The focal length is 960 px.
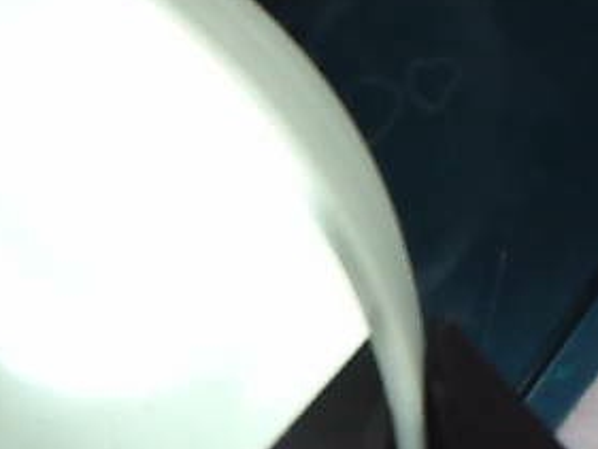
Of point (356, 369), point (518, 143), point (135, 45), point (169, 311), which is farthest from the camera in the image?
point (518, 143)

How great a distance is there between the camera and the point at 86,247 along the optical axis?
16.4 centimetres

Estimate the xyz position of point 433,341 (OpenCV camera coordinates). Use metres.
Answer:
(0.016, 0.014, 0.119)

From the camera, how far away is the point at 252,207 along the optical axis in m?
0.15

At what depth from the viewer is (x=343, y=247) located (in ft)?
0.31

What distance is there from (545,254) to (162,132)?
89mm

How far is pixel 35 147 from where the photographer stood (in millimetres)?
157

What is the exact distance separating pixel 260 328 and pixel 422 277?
5.9 cm

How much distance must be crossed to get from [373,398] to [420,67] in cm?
10.4

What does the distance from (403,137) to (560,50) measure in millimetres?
37

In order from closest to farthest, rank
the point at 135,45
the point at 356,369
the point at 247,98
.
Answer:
1. the point at 247,98
2. the point at 356,369
3. the point at 135,45

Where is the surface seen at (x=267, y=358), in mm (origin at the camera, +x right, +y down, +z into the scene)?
(-5, 21, 157)

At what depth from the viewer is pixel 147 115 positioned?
0.488 ft

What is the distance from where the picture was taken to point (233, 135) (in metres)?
0.14

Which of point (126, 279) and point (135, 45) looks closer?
point (135, 45)

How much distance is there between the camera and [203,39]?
0.09 m

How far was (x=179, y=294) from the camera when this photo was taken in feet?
0.54

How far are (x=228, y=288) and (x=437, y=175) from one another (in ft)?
0.20

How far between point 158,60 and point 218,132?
1.4cm

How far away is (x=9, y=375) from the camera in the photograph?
0.17m

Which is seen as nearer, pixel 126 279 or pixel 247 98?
pixel 247 98

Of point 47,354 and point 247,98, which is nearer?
point 247,98

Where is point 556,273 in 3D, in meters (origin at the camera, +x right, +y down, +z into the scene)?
(0.054, 0.010, 0.198)
